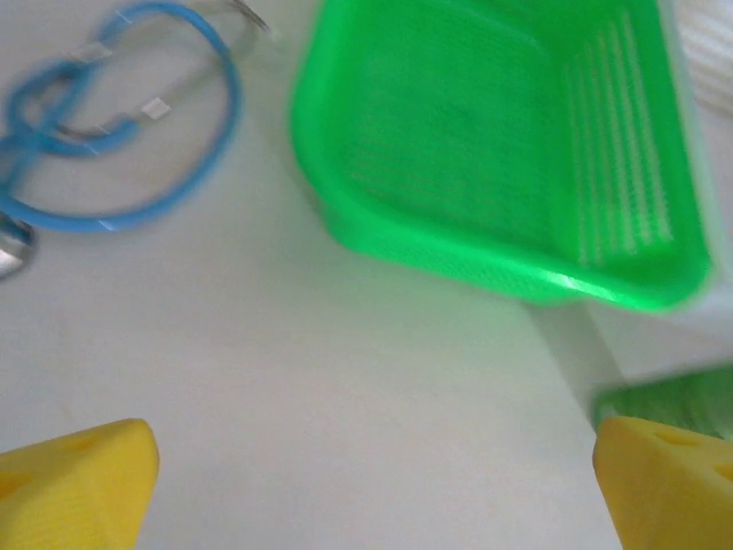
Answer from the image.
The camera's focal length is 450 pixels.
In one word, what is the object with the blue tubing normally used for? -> Listening
Report the point-to-point distance between the surface at (91, 358) and the surface at (273, 75). -> The distance is about 0.241m.
Roughly how far is the surface at (435, 406) from the blue stethoscope located at (115, 136) in the actual scene? -> About 0.264m.
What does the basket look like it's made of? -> It seems to be made of plastic.
Tell me the distance from the viewpoint to the blue stethoscope located at (115, 136). -> The depth is 0.283m.
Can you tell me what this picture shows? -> A slightly blurry view of a pale surface with a bright green basket, a blue stethoscope and another green object at the right, with two yellow gripper fingers at the bottom corners.
Depth reading at the surface at (435, 406)? -> Its depth is about 0.281m.
